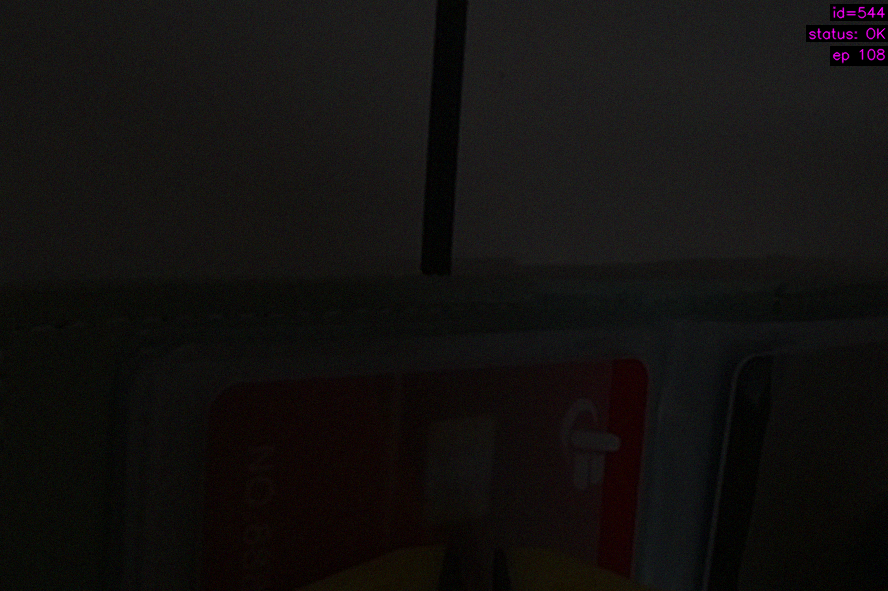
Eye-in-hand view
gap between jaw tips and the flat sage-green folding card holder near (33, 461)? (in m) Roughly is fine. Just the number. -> 0.04
